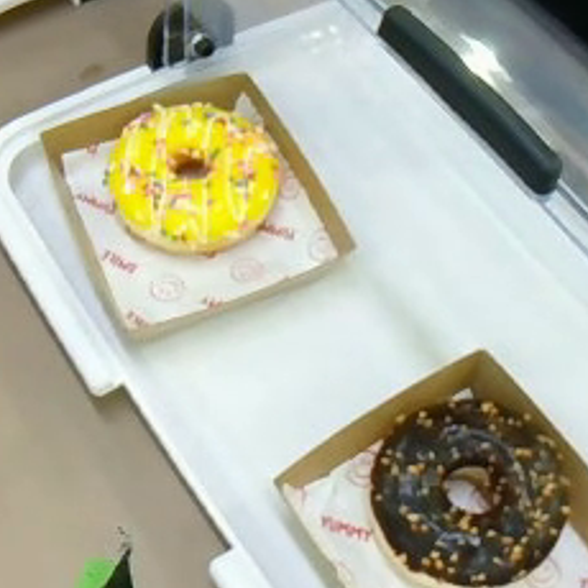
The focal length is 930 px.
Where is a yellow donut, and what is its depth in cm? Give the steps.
Location: (193, 167)
Endpoints: (108, 177), (279, 177)
Span in pixels = 279 - 108 = 171 px
Real span: about 9.4 cm
Distance = focal length * real span / span in pixels = 930 * 9.4 / 171 = 51.1 cm
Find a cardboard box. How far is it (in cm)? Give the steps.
Location: (226, 90)
Endpoints: (79, 242), (304, 158)
Span in pixels = sqrt((304 - 79)^2 + (242 - 158)^2) = 240 px
Real span: about 13.4 cm
Distance = focal length * real span / span in pixels = 930 * 13.4 / 240 = 51.9 cm
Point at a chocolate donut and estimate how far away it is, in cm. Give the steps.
Location: (476, 441)
Endpoints: (371, 493), (566, 493)
Span in pixels = 566 - 371 = 195 px
Real span: about 9.2 cm
Distance = focal length * real span / span in pixels = 930 * 9.2 / 195 = 43.9 cm
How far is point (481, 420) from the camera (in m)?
0.43
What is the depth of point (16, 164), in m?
0.49
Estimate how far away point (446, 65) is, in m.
0.32
